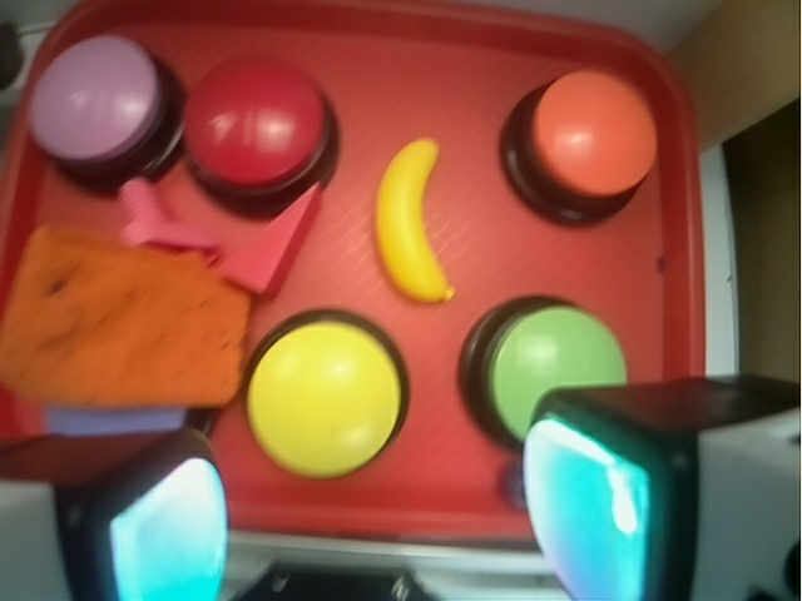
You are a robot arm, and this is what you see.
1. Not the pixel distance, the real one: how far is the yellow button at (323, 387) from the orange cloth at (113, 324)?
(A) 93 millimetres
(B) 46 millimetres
A
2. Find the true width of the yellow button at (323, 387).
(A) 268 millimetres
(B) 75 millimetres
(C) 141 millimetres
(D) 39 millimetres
B
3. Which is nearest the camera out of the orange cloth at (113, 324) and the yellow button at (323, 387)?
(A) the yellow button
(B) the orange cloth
B
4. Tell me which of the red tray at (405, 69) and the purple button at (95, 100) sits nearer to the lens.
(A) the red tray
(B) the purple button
B
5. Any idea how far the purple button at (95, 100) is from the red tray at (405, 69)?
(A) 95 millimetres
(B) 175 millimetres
B
